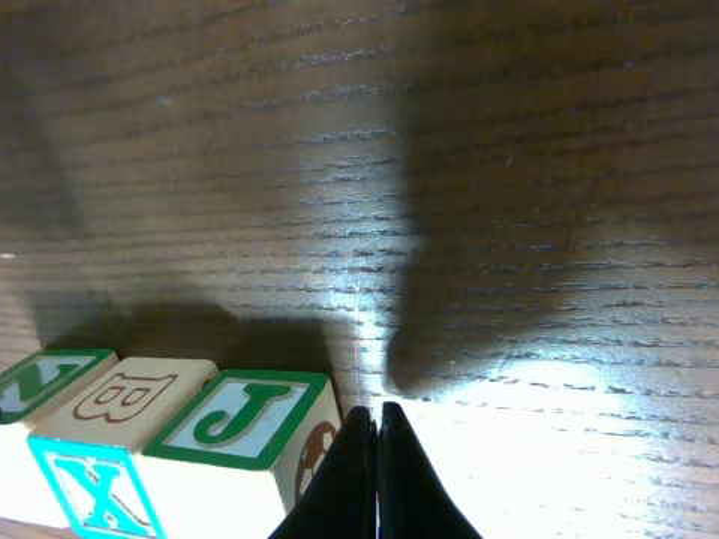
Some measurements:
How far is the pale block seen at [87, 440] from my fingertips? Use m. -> 0.054 m.
